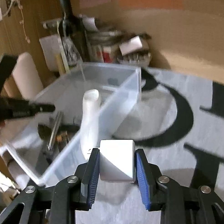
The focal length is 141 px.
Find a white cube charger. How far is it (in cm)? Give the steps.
Location: (117, 160)
Edge pixels: (116, 139), (117, 182)
Span in pixels = √((117 - 116)² + (182 - 139)²) = 43 px
Actual span ≈ 3.6 cm
Depth = focal length × actual span / span in pixels = 141 × 3.6 / 43 = 11.8 cm
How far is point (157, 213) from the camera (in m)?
0.142
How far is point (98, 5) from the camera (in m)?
0.383
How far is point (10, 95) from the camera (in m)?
0.343
